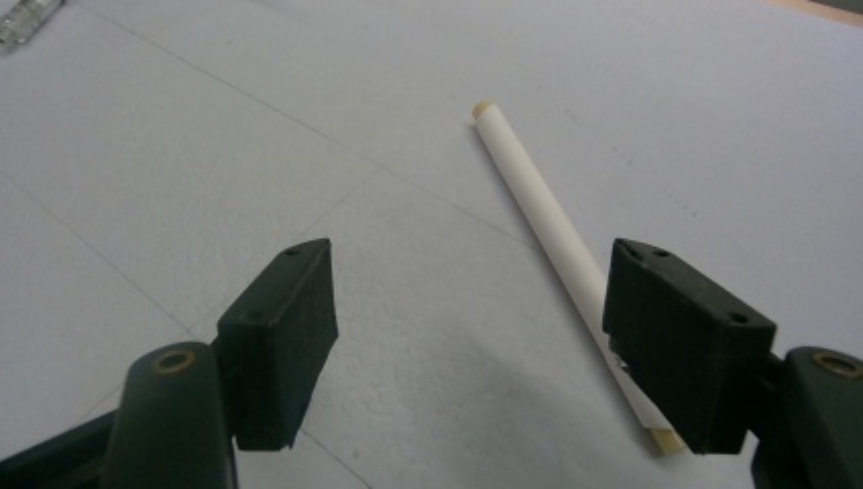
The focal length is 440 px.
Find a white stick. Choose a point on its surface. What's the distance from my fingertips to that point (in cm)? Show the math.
Where the fingertips would meet: pixel (465, 269), depth ≈ 11.2 cm
White stick: pixel (554, 239), depth ≈ 15.3 cm
Ahead = object depth - fingertip depth = 15.3 - 11.2 = 4.1 cm
Right of the fingertips ≈ 3.4 cm
Down from the fingertips ≈ -0.8 cm
Distance = √(ahead² + right² + down²) = √(4.1² + 3.4² + (-0.8)²) = 5.4 cm
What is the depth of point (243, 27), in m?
0.245
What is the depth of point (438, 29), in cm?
25.6
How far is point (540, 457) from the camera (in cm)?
11.6
